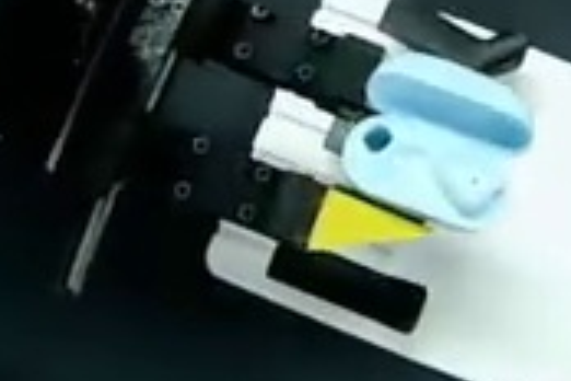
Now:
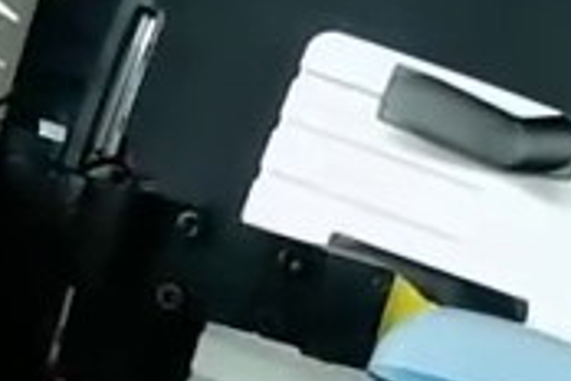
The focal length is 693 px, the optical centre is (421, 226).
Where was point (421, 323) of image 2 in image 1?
[396, 54]
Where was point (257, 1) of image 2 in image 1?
out of view
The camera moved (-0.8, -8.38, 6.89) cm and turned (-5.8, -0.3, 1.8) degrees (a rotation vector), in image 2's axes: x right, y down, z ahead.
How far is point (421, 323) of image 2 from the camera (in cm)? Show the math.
Same point in image 1: (396, 54)
Lens distortion: small
With the camera's turn undone = (396, 54) rotated by (5.8, 0.3, -1.8) degrees = (392, -22)
Parallax in y = -22 - 323 = -345 px
Pixels from centre = -22 - 226 = -248 px
Depth = (focal length * move down - pixels from centre * move ahead) / parallax = (693 * (-8.38) - (-248) * 6.89) / (-345) = (-5807.34 - (-1708.72)) / (-345) = -4098.62 / (-345) = 11.9 cm
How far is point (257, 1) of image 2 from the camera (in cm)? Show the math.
Same point in image 1: out of view, so can't triangulate
Estimated depth ≈ 26.2 cm
